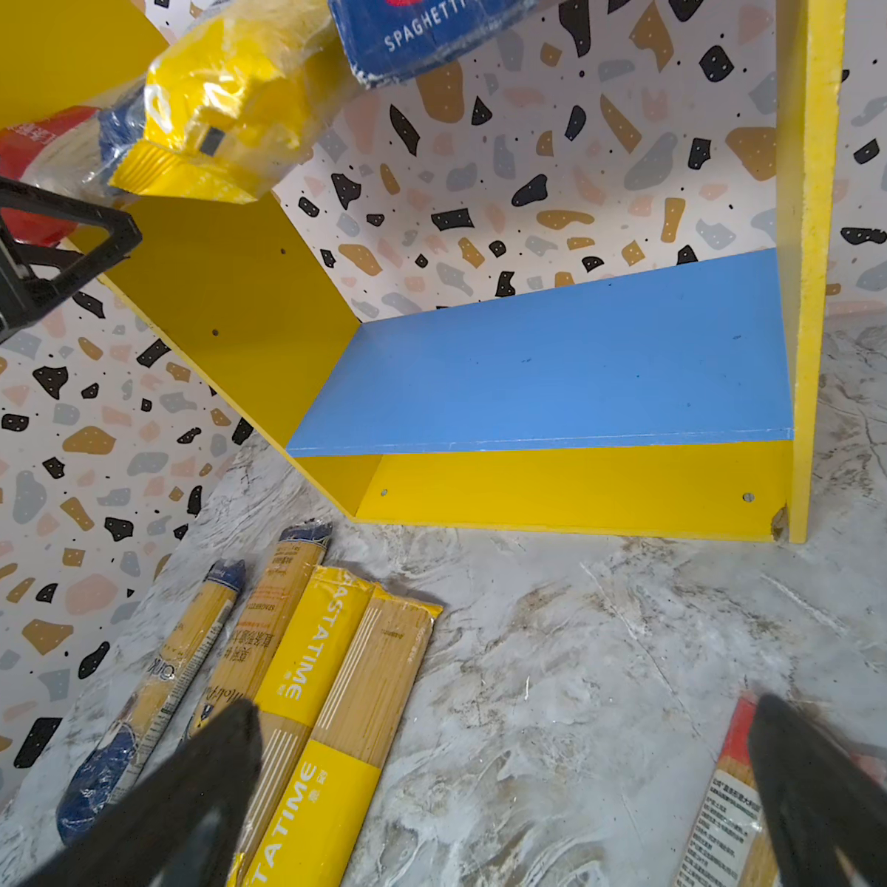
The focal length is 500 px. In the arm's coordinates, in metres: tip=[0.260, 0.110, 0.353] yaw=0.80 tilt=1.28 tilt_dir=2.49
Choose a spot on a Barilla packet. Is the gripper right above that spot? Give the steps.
Barilla packet: pixel (400, 38)
Spot straight below the gripper: below the picture
Gap right in the picture ≈ -0.001 m
Gap up in the picture ≈ 0.165 m
Picture right, in the arm's axes = (cos(yaw), sin(yaw)) = (cos(0.80), sin(0.80)) = (0.697, 0.717)
Picture up, in the arm's axes = (-sin(yaw), cos(yaw)) = (-0.717, 0.697)
Move = gap right × picture right + gap up × picture up = -0.001 × (0.697, 0.717) + 0.165 × (-0.717, 0.697) = (-0.119, 0.114) m
Goal = tip + move = (0.260, 0.110) + (-0.119, 0.114) = (0.141, 0.224) m
Length of the move = √((-0.119)² + 0.114²) = 0.165 m
Lined up (within 0.02 m)? 0.165 ≥ 0.02, so no
